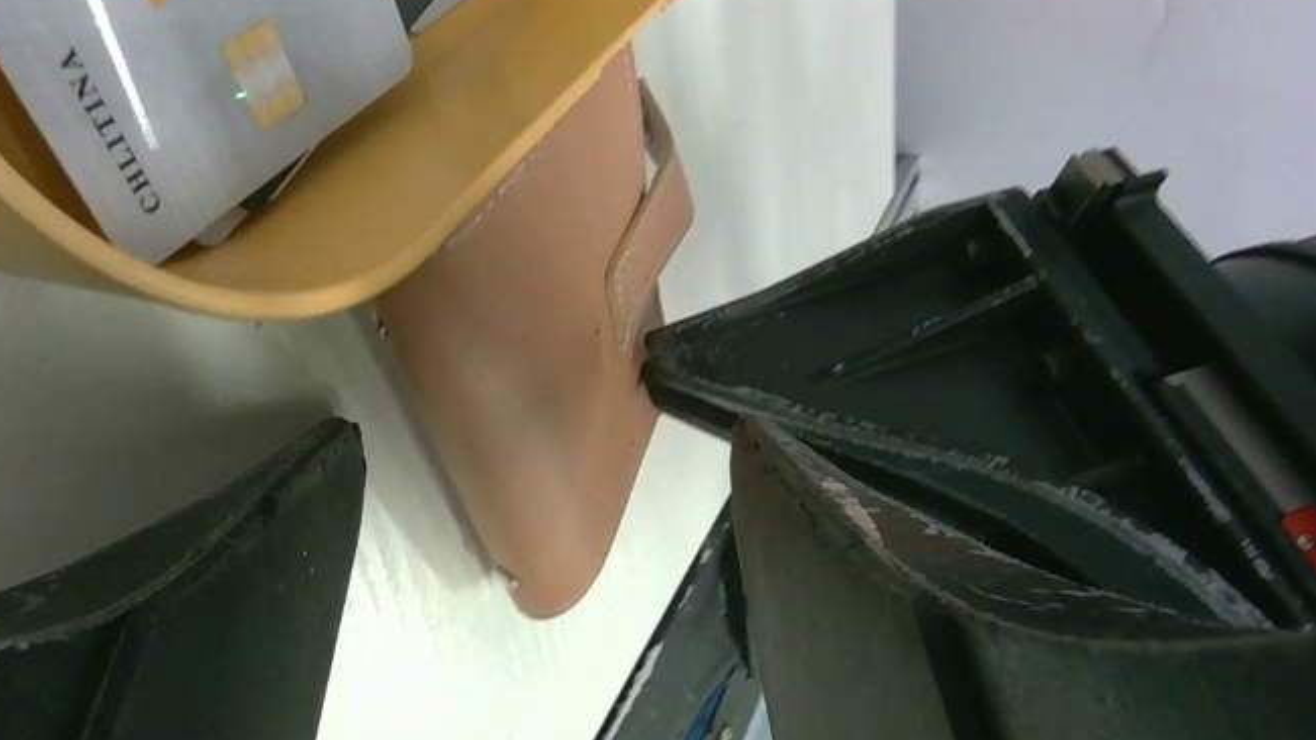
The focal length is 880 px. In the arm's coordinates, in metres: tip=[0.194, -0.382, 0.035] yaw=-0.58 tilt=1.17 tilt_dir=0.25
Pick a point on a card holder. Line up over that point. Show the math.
Card holder: at (516, 320)
Spot straight below the gripper: (509, 432)
Error right in the image ~ -0.004 m
Error up in the image ~ 0.020 m
Image right, in the arm's axes = (cos(yaw), sin(yaw)) = (cos(-0.58), sin(-0.58)) = (0.836, -0.548)
Image up, in the arm's axes = (-sin(yaw), cos(yaw)) = (0.548, 0.836)
Move = error right * image right + error up * image up = -0.004 * (0.836, -0.548) + 0.020 * (0.548, 0.836) = (0.008, 0.019) m
Target = tip + move = (0.194, -0.382) + (0.008, 0.019) = (0.202, -0.363) m
Length of the move = sqrt(0.008**2 + 0.019**2) = 0.021 m
Lined up to begin with (within 0.02 m)? 0.021 >= 0.02, so no
